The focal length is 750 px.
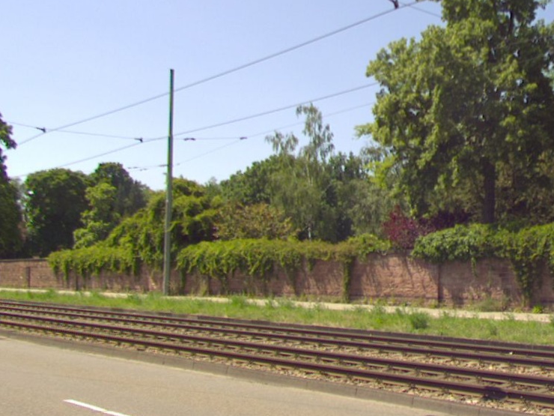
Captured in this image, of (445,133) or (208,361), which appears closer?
(208,361)

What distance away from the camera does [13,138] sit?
76.8 metres

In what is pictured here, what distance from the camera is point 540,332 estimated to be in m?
14.9

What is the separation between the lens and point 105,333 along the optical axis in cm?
1793

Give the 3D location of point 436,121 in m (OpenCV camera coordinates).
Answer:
(5.71, -3.01, 26.27)

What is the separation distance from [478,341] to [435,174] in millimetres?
14115

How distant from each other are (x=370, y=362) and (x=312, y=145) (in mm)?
44480

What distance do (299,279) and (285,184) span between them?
23423 millimetres

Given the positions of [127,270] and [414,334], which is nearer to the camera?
[414,334]

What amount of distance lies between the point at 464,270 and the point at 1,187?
56.4m

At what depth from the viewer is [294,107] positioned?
5804cm

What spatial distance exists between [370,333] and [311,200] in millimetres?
36897

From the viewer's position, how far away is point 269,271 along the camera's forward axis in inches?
1358

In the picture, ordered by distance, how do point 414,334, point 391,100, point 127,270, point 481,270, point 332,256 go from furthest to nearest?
point 127,270, point 332,256, point 391,100, point 481,270, point 414,334

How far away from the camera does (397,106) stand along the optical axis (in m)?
29.5

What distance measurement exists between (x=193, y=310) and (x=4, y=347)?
10.3 m

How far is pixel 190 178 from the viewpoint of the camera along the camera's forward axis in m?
43.6

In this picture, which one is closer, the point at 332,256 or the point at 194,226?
the point at 332,256

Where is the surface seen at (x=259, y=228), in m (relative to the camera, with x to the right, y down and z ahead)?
(-0.80, 1.06, 39.29)

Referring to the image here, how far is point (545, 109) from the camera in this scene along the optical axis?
2791cm

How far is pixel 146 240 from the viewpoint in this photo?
42990mm

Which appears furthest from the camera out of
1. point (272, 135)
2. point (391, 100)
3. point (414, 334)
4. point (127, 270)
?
point (272, 135)

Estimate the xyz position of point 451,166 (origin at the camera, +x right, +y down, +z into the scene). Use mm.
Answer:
(6419, -1487, 26895)
